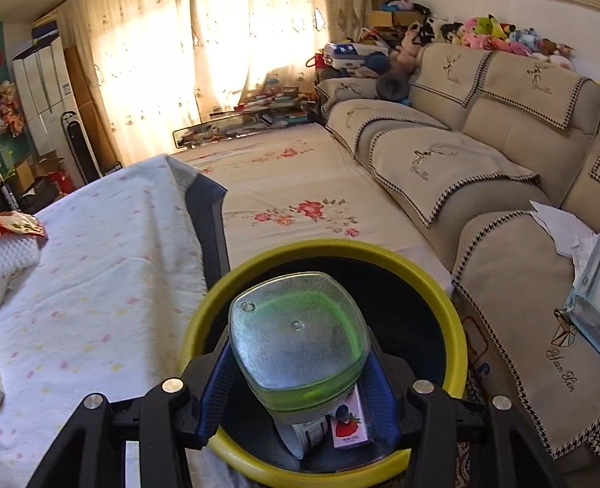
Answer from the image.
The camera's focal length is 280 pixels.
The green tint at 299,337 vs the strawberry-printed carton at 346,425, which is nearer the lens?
the green tint

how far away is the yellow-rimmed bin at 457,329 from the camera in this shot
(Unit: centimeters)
18.9 centimeters

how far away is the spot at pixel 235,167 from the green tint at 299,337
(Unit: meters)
1.722 meters

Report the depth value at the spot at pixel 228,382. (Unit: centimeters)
9.0 centimeters

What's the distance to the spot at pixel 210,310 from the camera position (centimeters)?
23.6 centimeters

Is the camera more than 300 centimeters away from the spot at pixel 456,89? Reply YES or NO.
NO

